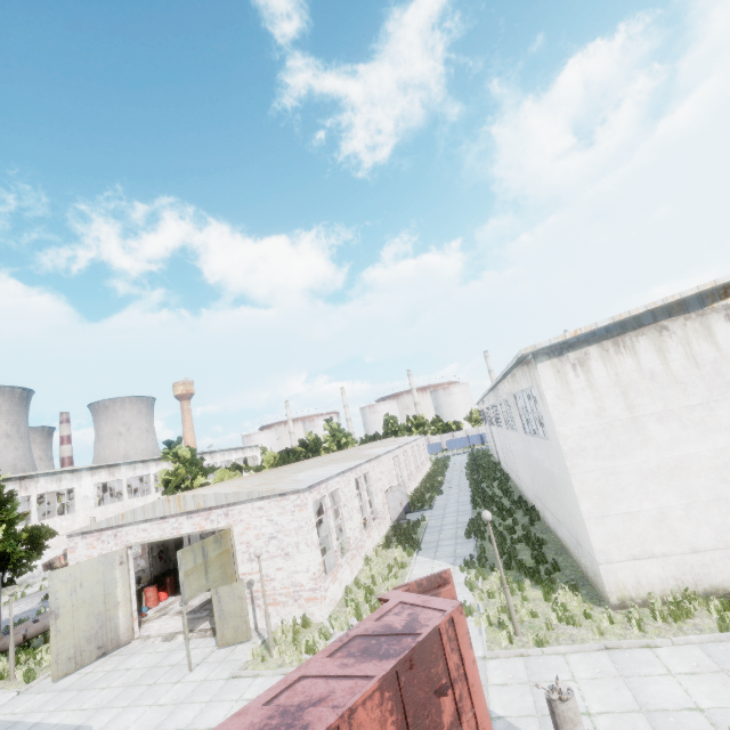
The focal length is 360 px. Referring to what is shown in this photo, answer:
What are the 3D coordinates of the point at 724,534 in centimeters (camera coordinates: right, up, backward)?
(1019, -480, -1034)

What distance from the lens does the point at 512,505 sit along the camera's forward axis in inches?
969

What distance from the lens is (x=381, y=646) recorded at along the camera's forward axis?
5895mm

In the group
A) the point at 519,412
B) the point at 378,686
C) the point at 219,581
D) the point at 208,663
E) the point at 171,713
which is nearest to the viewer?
the point at 378,686

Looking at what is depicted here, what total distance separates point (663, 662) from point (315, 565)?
10761 millimetres

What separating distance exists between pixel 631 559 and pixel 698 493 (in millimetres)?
2729

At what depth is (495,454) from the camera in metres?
47.1

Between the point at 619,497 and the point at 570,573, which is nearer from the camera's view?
the point at 619,497

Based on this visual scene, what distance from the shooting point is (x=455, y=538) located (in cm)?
2038

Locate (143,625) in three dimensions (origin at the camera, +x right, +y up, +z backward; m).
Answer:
(-10.58, -12.43, -17.41)

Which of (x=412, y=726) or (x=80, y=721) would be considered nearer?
(x=412, y=726)

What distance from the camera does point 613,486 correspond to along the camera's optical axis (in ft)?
36.7

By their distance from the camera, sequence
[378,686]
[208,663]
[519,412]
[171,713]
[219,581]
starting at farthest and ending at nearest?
1. [519,412]
2. [219,581]
3. [208,663]
4. [171,713]
5. [378,686]

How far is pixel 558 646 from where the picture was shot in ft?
32.0

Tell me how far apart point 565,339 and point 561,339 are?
0.14 meters

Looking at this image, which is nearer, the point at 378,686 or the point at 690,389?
the point at 378,686

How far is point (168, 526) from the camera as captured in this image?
16.3 metres

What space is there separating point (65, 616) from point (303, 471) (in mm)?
11273

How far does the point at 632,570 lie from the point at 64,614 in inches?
807

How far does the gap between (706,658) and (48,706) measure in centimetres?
1945

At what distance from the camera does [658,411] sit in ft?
36.6

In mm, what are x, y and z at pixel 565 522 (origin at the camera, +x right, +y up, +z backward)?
(7828, -6178, -14273)

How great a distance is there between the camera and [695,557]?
34.2 feet
